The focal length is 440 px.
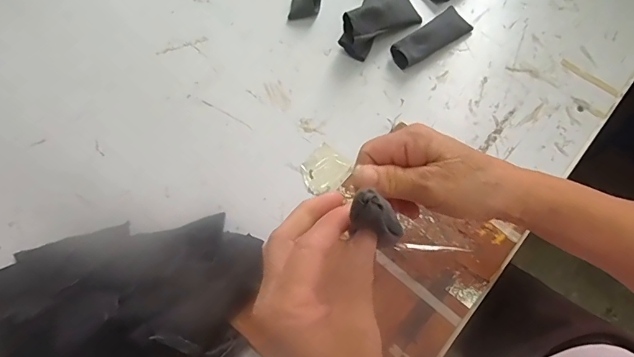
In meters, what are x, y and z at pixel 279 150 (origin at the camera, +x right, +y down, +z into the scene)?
(-0.040, -0.032, 0.512)

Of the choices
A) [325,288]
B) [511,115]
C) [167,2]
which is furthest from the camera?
[167,2]

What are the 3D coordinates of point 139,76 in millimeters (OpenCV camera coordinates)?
(-209, -122, 568)

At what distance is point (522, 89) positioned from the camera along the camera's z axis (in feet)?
1.655

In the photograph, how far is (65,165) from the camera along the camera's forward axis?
1.767 feet

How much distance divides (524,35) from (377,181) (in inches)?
14.75

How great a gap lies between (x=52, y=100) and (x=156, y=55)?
0.129 metres

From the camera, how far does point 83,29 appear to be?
0.600 metres

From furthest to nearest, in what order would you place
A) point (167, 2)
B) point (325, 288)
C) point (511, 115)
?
point (167, 2) > point (511, 115) > point (325, 288)

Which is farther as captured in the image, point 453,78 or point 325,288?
point 453,78

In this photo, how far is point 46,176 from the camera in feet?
1.763

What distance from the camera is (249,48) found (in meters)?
0.568

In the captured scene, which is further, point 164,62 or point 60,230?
point 164,62

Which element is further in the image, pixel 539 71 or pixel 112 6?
pixel 112 6

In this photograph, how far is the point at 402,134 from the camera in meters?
0.291

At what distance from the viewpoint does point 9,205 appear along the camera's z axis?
52.9cm

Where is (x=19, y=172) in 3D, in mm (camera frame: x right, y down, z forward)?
(-326, -7, 544)

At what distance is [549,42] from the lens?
0.528 meters

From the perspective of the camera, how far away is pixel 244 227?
1.575 ft

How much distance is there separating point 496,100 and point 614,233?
0.268m

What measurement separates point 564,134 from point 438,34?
18.8 centimetres

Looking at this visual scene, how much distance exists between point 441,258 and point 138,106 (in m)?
0.389

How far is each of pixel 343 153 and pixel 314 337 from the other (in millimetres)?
302
